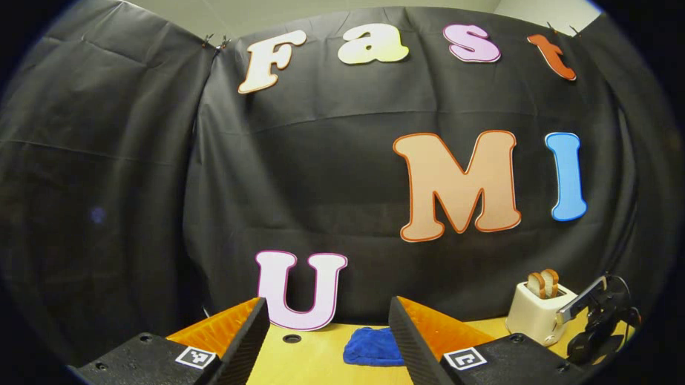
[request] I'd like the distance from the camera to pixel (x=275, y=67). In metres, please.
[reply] Estimated at 0.716 metres.
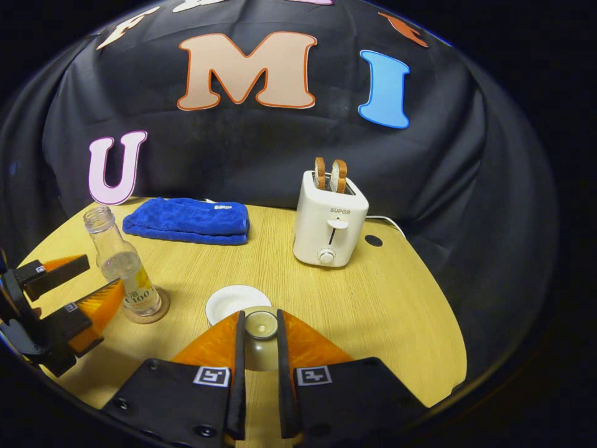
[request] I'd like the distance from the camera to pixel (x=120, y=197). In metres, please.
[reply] Estimated at 0.478 metres.
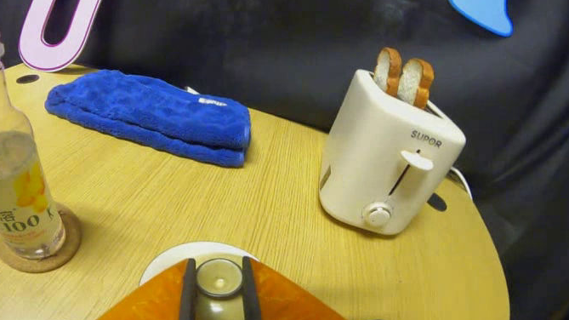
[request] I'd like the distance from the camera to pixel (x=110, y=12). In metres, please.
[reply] Estimated at 0.427 metres.
